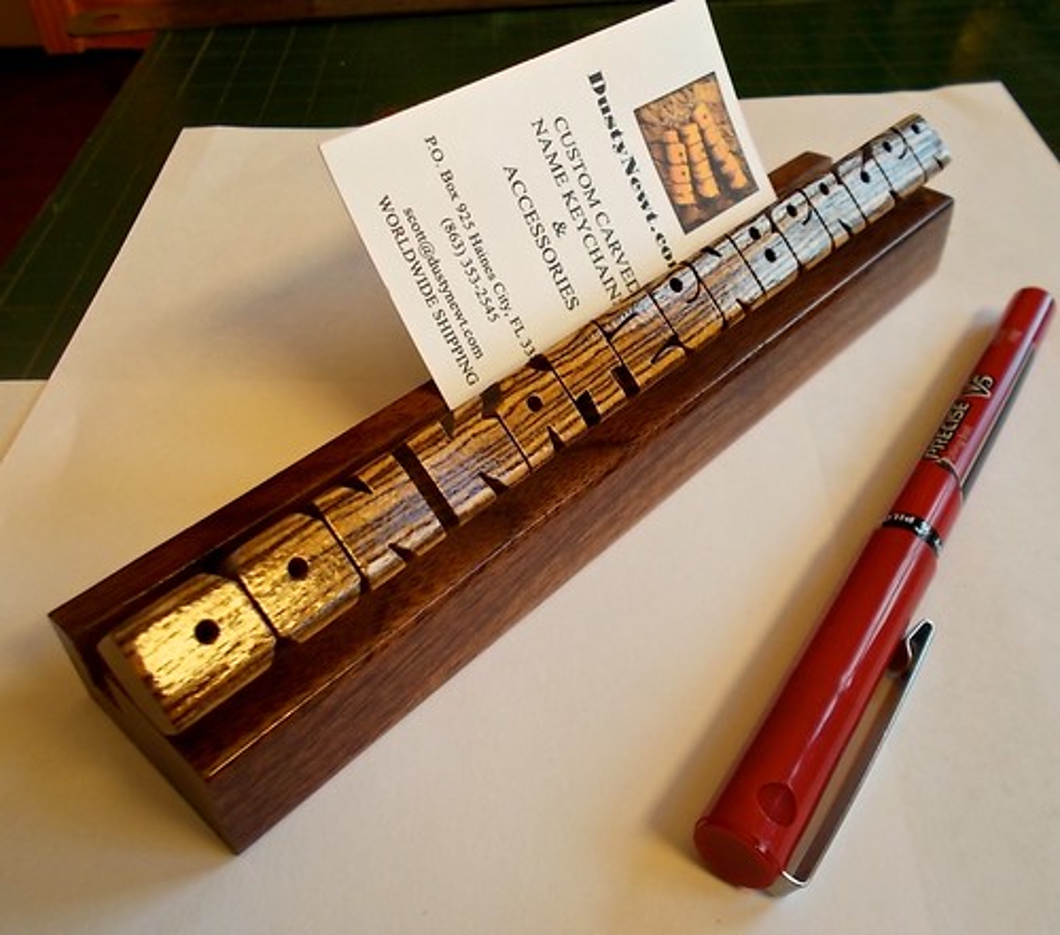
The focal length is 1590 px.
### Is the gold gilded letter block @ (x=189, y=651) more than 30 mm in width?
No.

### Work out which of the red pen and the small photo on business card is closer to the camera.
The red pen.

### What's your best estimate of how long the small photo on business card is?
22 mm.

### Camera-to-wooden business card holder range?
226 mm.

### Checking: how far is the gold gilded letter block @ (x=189, y=651) from my camera right now?
203 mm.

### What's the carved wooden letter block @ (x=380, y=518)'s width?
15 mm.

